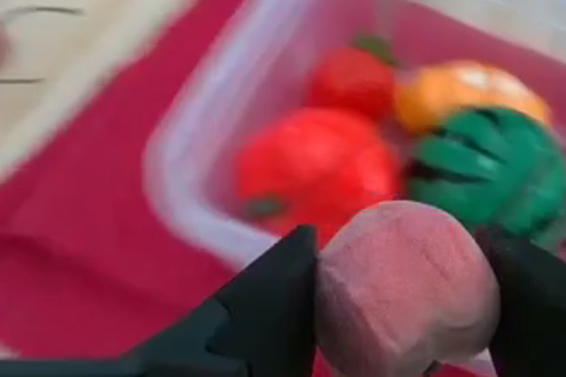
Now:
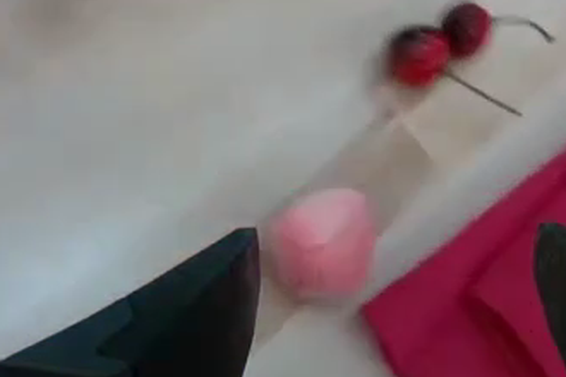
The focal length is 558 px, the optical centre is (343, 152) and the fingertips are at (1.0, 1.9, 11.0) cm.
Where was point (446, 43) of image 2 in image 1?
out of view
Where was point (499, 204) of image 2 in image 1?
[37, 155]
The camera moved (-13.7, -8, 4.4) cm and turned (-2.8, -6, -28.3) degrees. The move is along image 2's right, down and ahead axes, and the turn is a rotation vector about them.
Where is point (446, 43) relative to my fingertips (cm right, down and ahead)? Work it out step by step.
In image 1: out of view, so can't triangulate
Depth ≈ 19.3 cm
Right of the camera = (x − centre x) × depth ÷ focal length = (446 − 343) × 19.3 ÷ 558 = 3.6 cm
Down from the camera = (y − centre y) × depth ÷ focal length = (43 − 152) × 19.3 ÷ 558 = -3.8 cm
Offset = (right, down, depth) − fingertips = (3.6, -3.8, 19.3) − (1.0, 1.9, 11.0) = (2.6, -5.7, 8.3) cm
Is that point where the fingertips would close? no
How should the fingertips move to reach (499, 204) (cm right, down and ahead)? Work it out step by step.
In image 1: (37, 155)
Lens distortion: small
Corrected for the turn = (37, 155) rotated by (2.8, 6, 28.3) degrees = (145, 3)
Parallax in x = 145 − 499 = -354 px
Pixels from centre = 145 − 343 = -198 px
Depth = (focal length × move right − pixels from centre × move ahead) ÷ parallax = (558 × (-13.7) − (-198) × 4.4) ÷ (-354) = (-7644.6 − (-871.2)) ÷ (-354) = -6773.4 ÷ (-354) = 19.1 cm
Right of the camera = (x − centre x) × depth ÷ focal length = (499 − 343) × 19.1 ÷ 558 = 5.3 cm
Down from the camera = (y − centre y) × depth ÷ focal length = (204 − 152) × 19.1 ÷ 558 = 1.8 cm
Offset = (right, down, depth) − fingertips = (5.3, 1.8, 19.1) − (1.0, 1.9, 11.0) = (4.3, -0.1, 8.1) cm
Is that point where the fingertips would close? no
